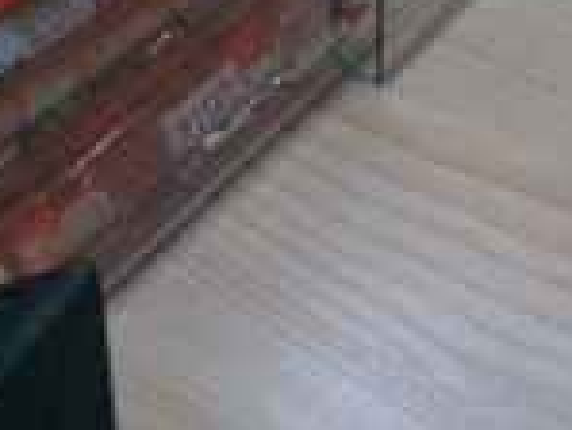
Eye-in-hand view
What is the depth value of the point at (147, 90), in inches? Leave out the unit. 6.8
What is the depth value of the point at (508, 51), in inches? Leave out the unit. 9.7
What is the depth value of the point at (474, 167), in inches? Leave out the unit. 8.4
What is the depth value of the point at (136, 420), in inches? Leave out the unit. 6.8
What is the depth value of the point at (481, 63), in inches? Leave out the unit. 9.5
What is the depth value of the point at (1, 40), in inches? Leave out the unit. 5.5
